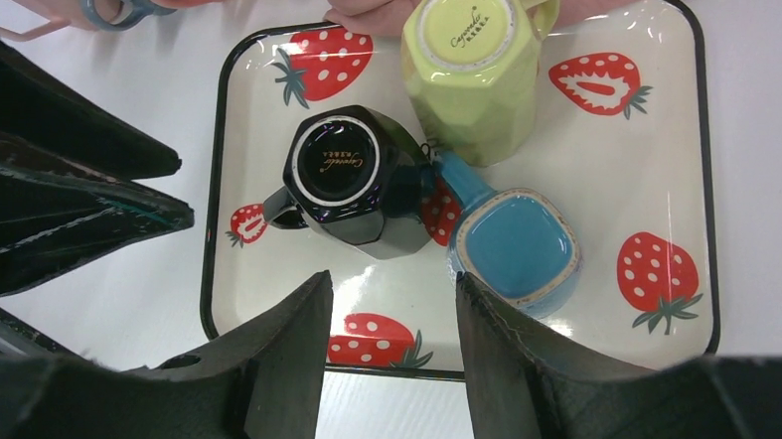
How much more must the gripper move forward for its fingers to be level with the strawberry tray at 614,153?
The axial distance from the jaws to the strawberry tray at 614,153 is 14.3cm.
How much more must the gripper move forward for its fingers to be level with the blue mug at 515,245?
The axial distance from the jaws to the blue mug at 515,245 is 3.8cm.
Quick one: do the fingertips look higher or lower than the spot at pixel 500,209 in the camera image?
The fingertips are lower in the camera image.
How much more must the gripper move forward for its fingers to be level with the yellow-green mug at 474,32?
The axial distance from the jaws to the yellow-green mug at 474,32 is 12.6cm.
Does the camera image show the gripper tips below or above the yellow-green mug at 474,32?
The gripper tips appear below the yellow-green mug at 474,32 in the camera image.
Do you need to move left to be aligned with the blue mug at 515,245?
No.
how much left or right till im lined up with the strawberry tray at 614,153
Seen from the wrist camera, the strawberry tray at 614,153 is offset from the fingertips by 14.9cm right.
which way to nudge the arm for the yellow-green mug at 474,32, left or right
Relative to my fingers, the yellow-green mug at 474,32 is on my right.
